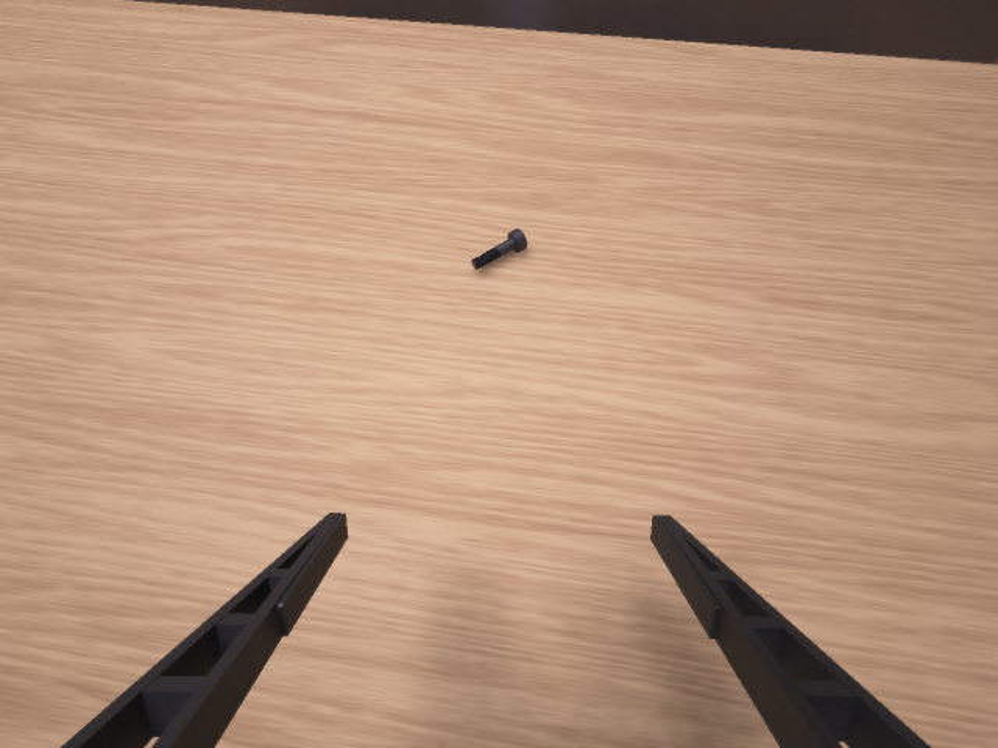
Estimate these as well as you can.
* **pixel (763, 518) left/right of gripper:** right
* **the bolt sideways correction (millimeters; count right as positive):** +2
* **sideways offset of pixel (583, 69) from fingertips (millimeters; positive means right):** +74
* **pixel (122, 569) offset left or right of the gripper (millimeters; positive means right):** -212
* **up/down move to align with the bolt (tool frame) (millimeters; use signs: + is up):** +100
